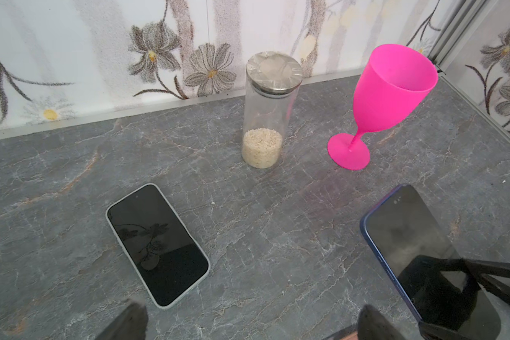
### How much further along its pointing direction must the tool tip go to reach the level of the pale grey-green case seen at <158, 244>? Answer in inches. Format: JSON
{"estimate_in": 7.5}

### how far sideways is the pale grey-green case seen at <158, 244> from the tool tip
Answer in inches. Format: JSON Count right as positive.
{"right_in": -4.5}

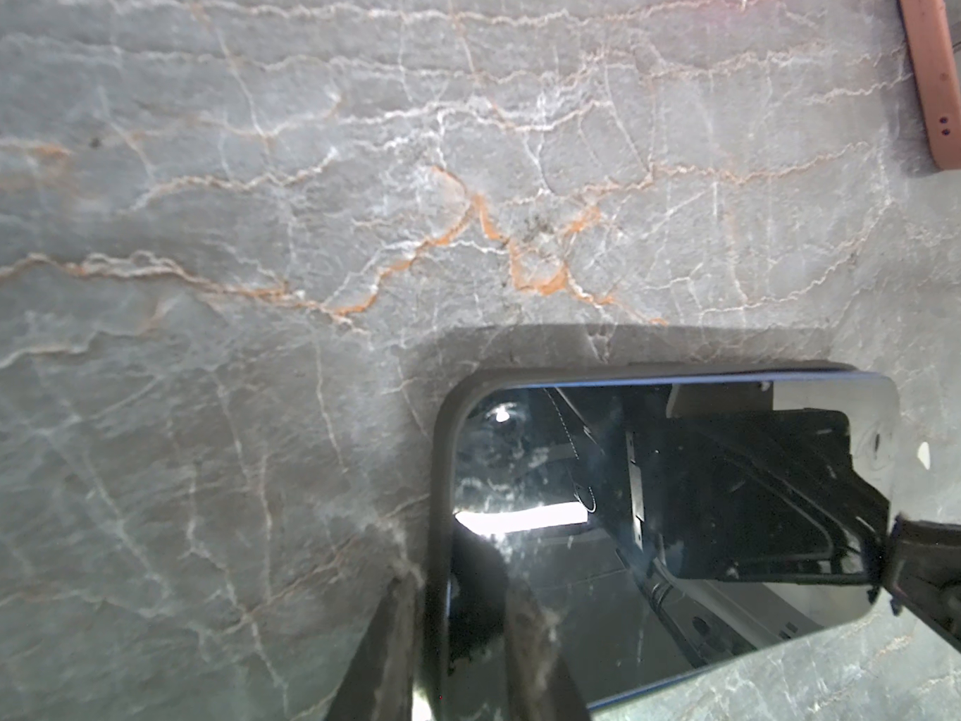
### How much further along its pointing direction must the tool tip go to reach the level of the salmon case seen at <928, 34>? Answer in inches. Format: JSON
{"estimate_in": 5.2}

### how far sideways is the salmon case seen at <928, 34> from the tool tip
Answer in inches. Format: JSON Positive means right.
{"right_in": 6.8}

